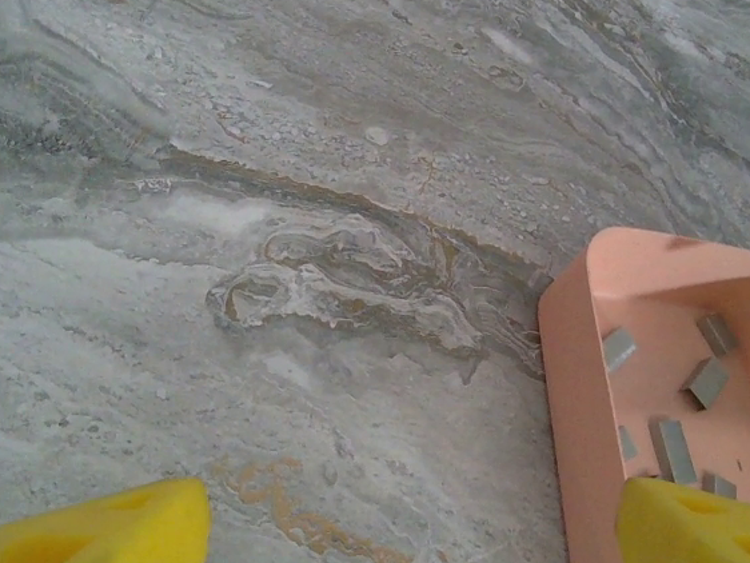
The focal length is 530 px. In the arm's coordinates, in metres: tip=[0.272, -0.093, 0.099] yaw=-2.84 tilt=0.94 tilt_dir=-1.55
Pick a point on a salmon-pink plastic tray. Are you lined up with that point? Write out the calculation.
Salmon-pink plastic tray: at (649, 283)
Spot straight below the gripper: (318, 531)
Gap right in the picture: about 0.147 m
Gap up in the picture: about 0.110 m
Picture right, in the arm's axes = (cos(yaw), sin(yaw)) = (cos(-2.84), sin(-2.84)) = (-0.955, -0.297)
Picture up, in the arm's axes = (-sin(yaw), cos(yaw)) = (0.297, -0.955)
Move = gap right * picture right + gap up * picture up = 0.147 * (-0.955, -0.297) + 0.110 * (0.297, -0.955) = (-0.108, -0.149) m
Target = tip + move = (0.272, -0.093) + (-0.108, -0.149) = (0.164, -0.242) m
Distance to move = sqrt((-0.108)^2 + (-0.149)^2) = 0.184 m
Lined up (within 0.02 m)? 0.184 >= 0.02, so no
